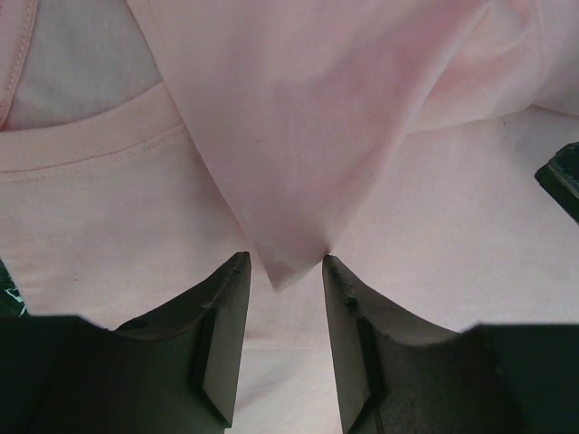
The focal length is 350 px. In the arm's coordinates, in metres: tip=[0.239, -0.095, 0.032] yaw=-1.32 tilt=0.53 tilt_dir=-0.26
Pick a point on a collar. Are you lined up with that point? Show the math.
Collar: pixel (91, 136)
Spot straight below the gripper: (276, 246)
Gap right in the picture ≈ -0.069 m
Gap up in the picture ≈ 0.053 m
Picture right, in the arm's axes = (cos(yaw), sin(yaw)) = (cos(-1.32), sin(-1.32)) = (0.248, -0.969)
Picture up, in the arm's axes = (-sin(yaw), cos(yaw)) = (0.969, 0.248)
Move = gap right · picture right + gap up · picture up = -0.069 · (0.248, -0.969) + 0.053 · (0.969, 0.248) = (0.034, 0.080) m
New position = tip + move = (0.239, -0.095) + (0.034, 0.080) = (0.273, -0.015) m
Distance to move = √(0.034² + 0.080²) = 0.087 m
Lined up (within 0.02 m)? 0.087 ≥ 0.02, so no
